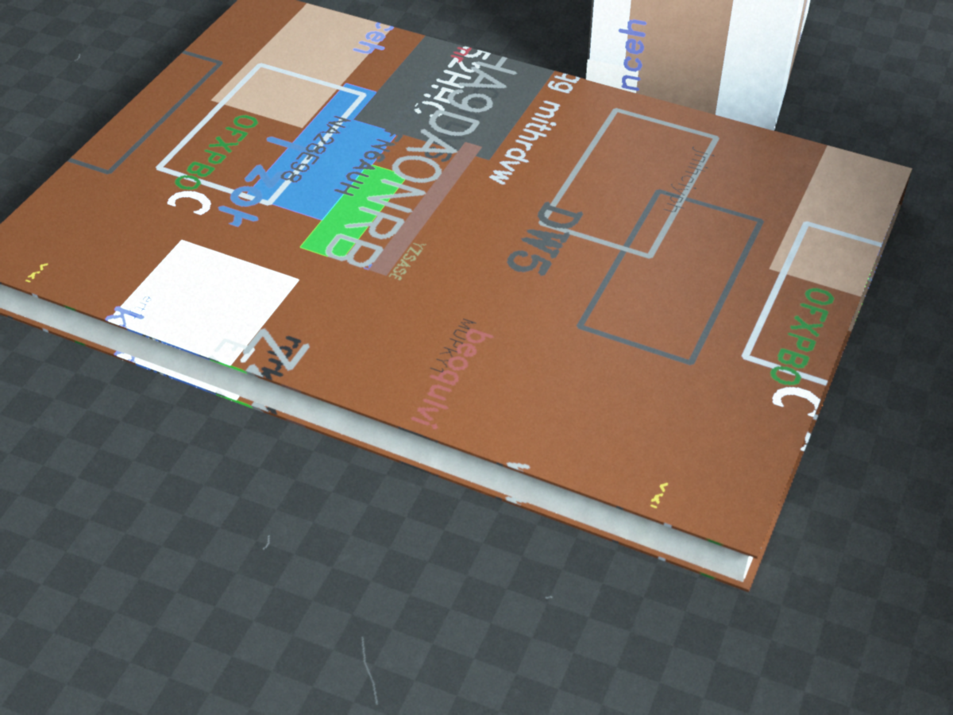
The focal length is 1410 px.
Operator: what is distance of pixel (489, 368) to the camera
Robot: ~357 mm
Operator: Give me the range from the camera to pixel (869, 173).
Robot: ~412 mm
Operator: Find the distance between pixel (902, 190) and pixel (489, 368).
Robot: ~139 mm
Operator: How do pixel (902, 190) and pixel (387, 0) compare, which is closer to the camera?
Robot: pixel (902, 190)
Operator: How far into the scene is pixel (253, 35), counting from the camera?
Robot: ~458 mm
Operator: Pixel (271, 85) is how far from the camera?
Robot: ~440 mm
